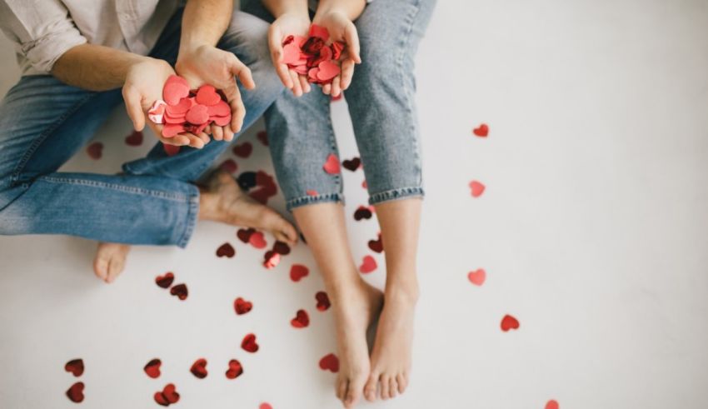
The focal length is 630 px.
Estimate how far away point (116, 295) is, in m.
1.267
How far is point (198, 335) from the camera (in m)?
1.232
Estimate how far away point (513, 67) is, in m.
1.418
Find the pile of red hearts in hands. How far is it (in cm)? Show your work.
Pixel: (188, 108)
Edge pixels: (150, 108), (230, 108)
Apparent span = 230 - 150 = 80 px
True span ≈ 13.0 cm
Distance from the camera = focal length · true span / apparent span = 630 · 13.0 / 80 = 102.4 cm
